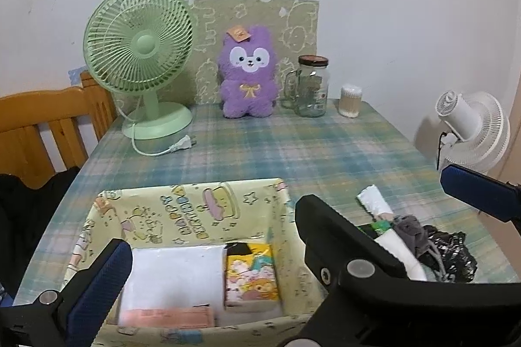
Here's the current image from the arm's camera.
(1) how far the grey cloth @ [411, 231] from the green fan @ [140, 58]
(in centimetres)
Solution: 49.0
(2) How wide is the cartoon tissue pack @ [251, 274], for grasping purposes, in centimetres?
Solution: 4.9
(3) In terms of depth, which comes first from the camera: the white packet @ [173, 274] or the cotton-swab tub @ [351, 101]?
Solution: white packet
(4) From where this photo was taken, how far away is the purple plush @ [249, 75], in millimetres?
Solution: 578
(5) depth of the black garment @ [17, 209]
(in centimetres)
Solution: 58.3
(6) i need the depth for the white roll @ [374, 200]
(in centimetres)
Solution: 35.3
